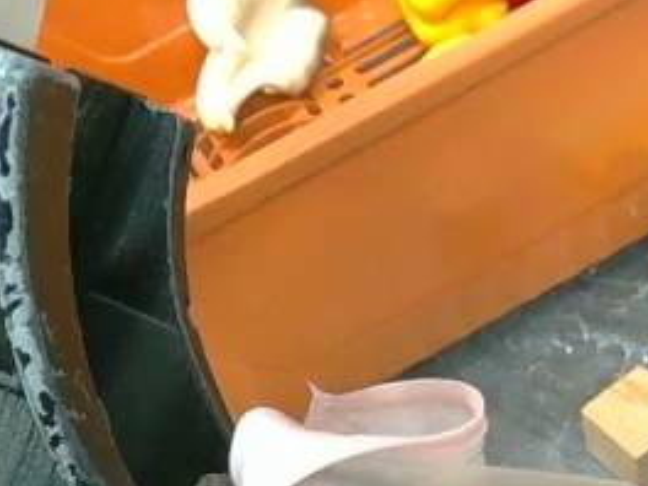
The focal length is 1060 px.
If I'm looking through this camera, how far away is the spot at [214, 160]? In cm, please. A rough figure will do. Maybe 56 cm.
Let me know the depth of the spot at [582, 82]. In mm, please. It's about 366 mm away.
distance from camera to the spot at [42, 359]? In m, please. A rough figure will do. 0.13 m, roughly.
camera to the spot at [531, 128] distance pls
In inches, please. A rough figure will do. Estimated at 15 in.
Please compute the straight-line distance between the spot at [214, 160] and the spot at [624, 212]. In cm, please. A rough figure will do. 22 cm or so.
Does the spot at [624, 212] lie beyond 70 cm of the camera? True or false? false
